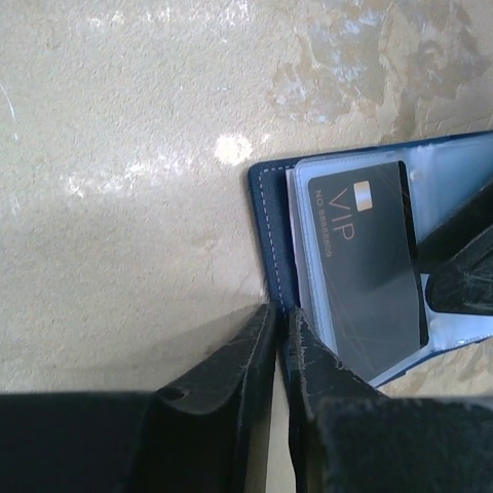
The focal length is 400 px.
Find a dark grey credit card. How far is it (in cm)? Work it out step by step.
Position in the image: (362, 210)
Edges: (354, 171), (389, 368)
Size in pixels = √((389 - 354)² + (368 - 171)²) = 200 px
Real size ≈ 8.4 cm
Distance = focal length × real size / size in pixels = 400 × 8.4 / 200 = 16.8 cm
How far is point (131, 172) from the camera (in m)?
0.13
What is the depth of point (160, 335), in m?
0.13
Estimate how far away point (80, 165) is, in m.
0.12
